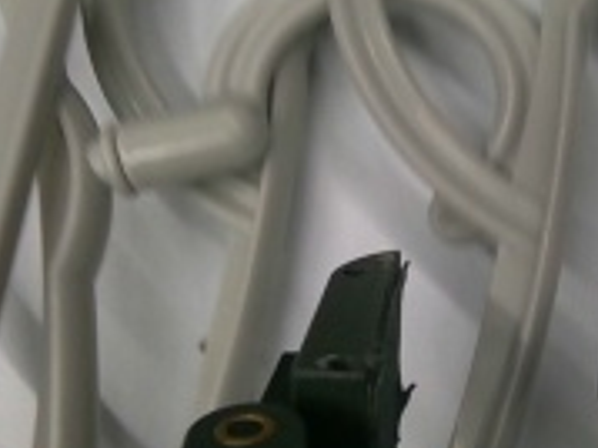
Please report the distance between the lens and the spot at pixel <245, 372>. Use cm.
About 13.8 centimeters.

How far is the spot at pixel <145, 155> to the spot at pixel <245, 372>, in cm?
4.3 centimeters

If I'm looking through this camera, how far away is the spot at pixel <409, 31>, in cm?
That's 15.0 centimeters.

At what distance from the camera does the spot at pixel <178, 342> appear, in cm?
Looks like 14.7 centimeters.

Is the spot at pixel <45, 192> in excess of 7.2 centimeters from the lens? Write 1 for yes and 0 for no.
1

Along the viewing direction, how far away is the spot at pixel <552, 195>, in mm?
The spot at pixel <552, 195> sits about 119 millimeters away.

